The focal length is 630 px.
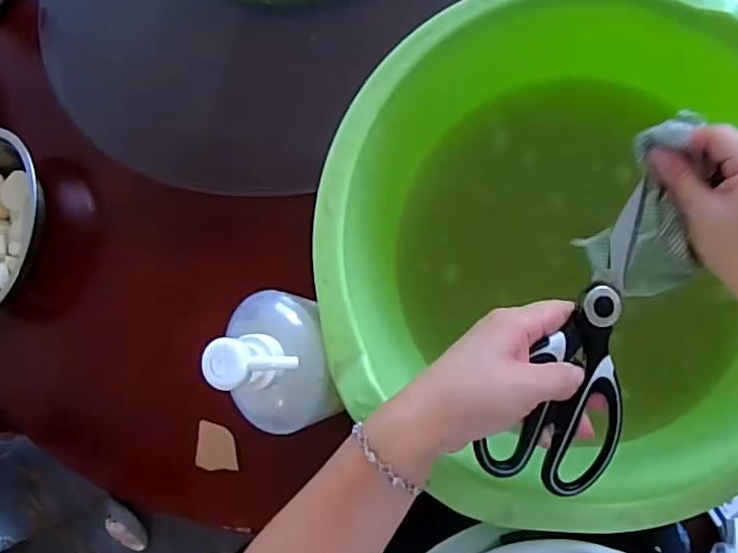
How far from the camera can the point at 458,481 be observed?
37.8cm

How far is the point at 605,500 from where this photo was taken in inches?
14.24

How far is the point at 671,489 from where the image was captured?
353 mm

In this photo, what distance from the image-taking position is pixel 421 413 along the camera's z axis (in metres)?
0.300

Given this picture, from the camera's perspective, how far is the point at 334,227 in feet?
1.377

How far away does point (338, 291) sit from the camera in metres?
0.416

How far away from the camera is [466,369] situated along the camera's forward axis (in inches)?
12.22

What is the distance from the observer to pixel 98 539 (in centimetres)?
104.5

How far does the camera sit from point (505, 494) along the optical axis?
0.375 meters
